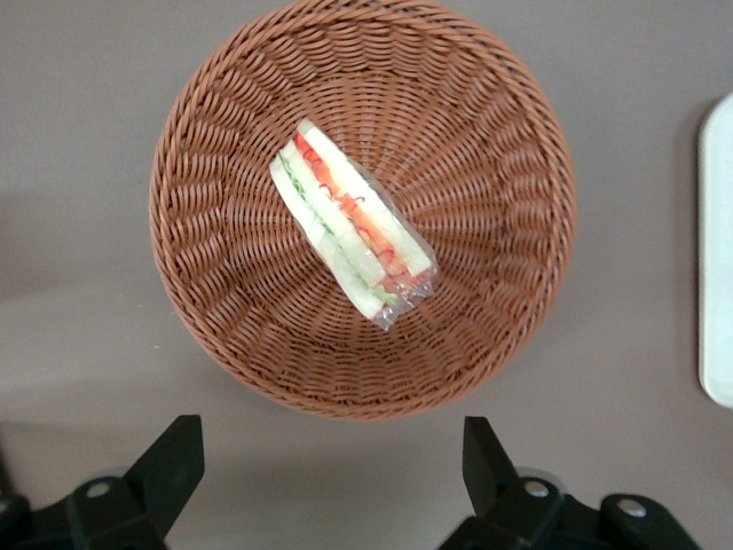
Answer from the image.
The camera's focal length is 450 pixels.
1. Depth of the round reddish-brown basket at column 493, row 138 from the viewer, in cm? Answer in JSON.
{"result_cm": 32}
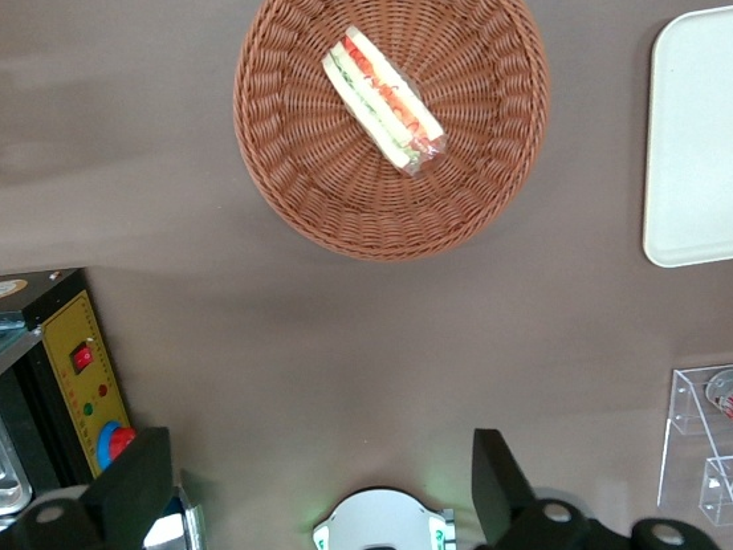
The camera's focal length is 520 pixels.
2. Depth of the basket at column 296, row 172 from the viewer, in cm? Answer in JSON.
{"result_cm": 53}
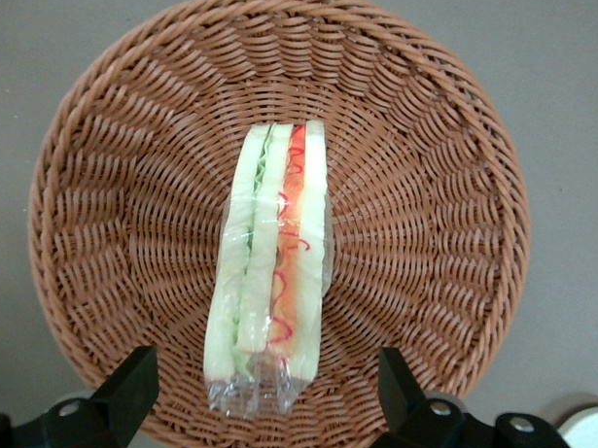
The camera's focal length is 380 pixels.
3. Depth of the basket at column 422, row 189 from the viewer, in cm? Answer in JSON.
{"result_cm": 25}
